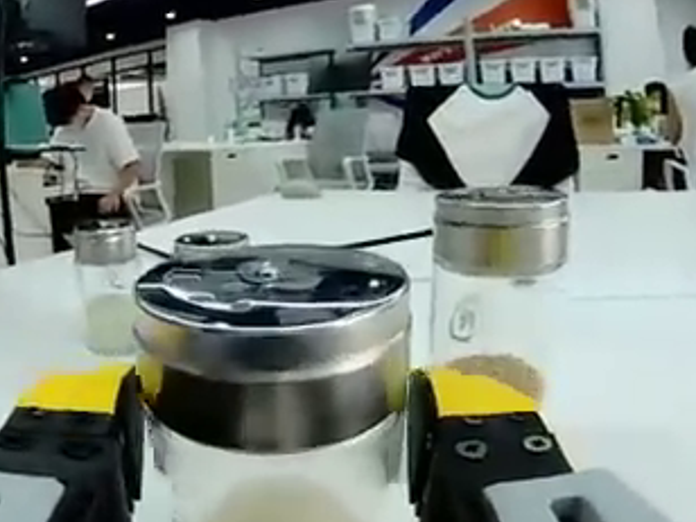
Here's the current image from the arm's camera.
Input: in the picture how much farther away the spot at x=489, y=181 is than the seasoning bottle at x=270, y=464
I need it in cm. Return JSON.
Output: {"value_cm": 104.8}
Input: in the picture how much farther away the spot at x=557, y=362 is than the spot at x=602, y=493
I need it in cm. Return JSON.
Output: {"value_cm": 22.2}
Input: in the picture how much farther away the spot at x=421, y=35 is than the spot at x=75, y=114
I need it in cm. Return JSON.
Output: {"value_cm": 280.1}
Input: in the picture how much farther away the spot at x=254, y=209 is than the spot at x=575, y=441
I need it in cm. Return JSON.
Output: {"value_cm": 66.4}
Input: Find the real distance, not the image one, between the seasoning bottle at x=270, y=464 and the spot at x=557, y=362. I need it in cm. Return JSON.
Output: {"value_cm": 25.5}
Input: If I drew a straight line from the spot at x=575, y=441 to the spot at x=75, y=114, how long would it be? I need it in cm. Return JSON.
Output: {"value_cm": 253.4}
